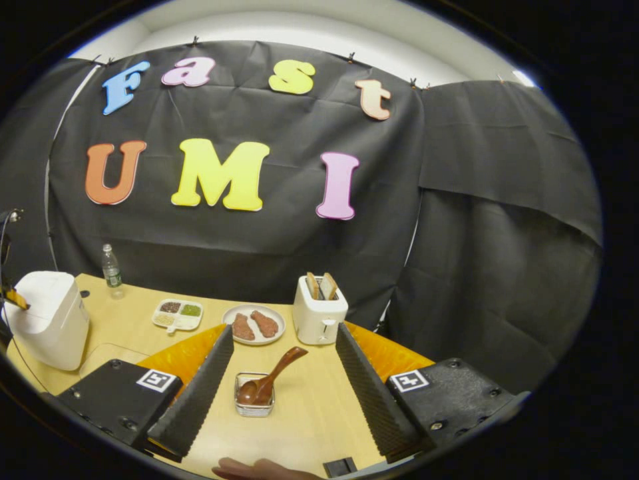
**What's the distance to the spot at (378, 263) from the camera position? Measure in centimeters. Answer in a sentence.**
It's roughly 100.6 centimetres from the lens.

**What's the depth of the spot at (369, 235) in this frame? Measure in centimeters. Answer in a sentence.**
I'd say 95.9 centimetres.

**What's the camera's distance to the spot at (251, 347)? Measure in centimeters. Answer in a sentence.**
Its depth is about 52.2 centimetres.

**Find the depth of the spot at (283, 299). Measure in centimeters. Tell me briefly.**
Roughly 91.1 centimetres from the viewpoint.

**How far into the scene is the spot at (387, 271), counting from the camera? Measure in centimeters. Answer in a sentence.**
I'd estimate 103.4 centimetres.

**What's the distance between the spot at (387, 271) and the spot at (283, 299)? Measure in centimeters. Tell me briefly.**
About 52.7 centimetres, straight-line.

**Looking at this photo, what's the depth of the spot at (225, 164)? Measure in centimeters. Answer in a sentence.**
The spot at (225, 164) sits about 74.2 centimetres away.

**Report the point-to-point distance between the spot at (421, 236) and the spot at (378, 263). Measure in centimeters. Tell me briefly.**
Best guess: 26.2 centimetres.

